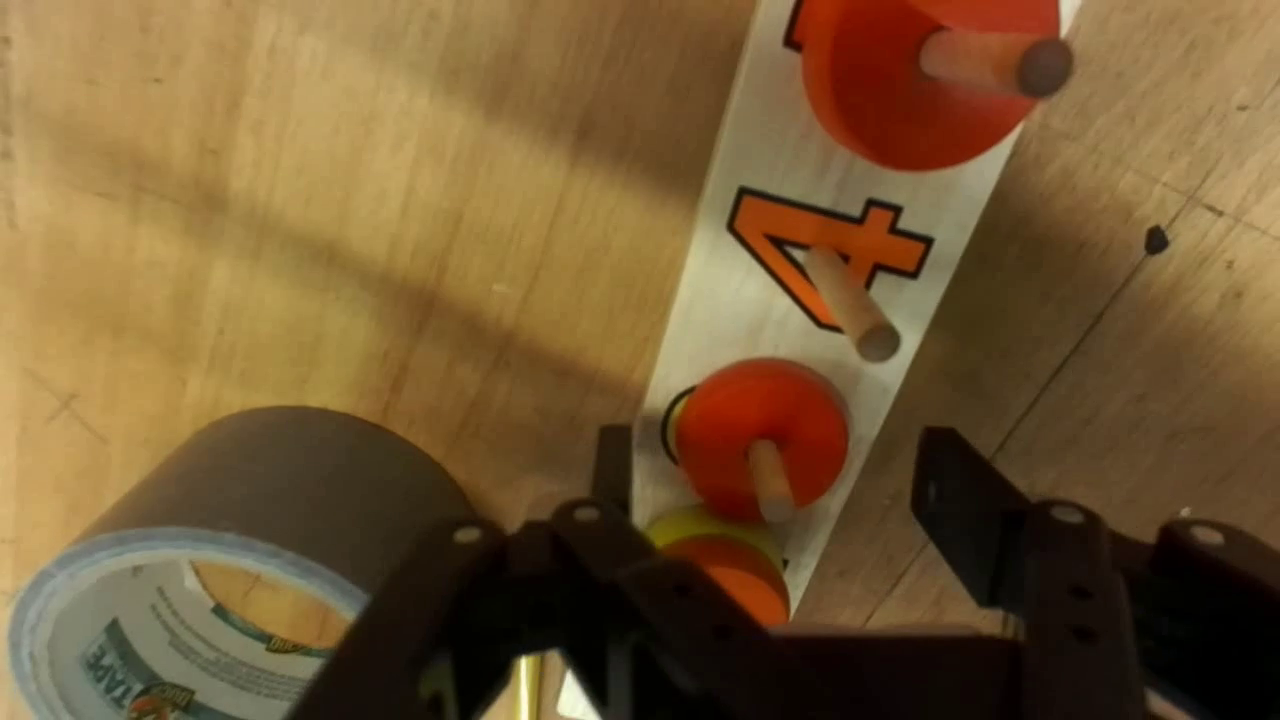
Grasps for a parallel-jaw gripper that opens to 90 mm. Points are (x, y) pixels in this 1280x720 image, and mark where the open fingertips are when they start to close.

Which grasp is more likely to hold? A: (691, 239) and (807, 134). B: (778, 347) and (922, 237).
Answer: B

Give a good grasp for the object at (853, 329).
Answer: [[786, 333], [899, 238]]

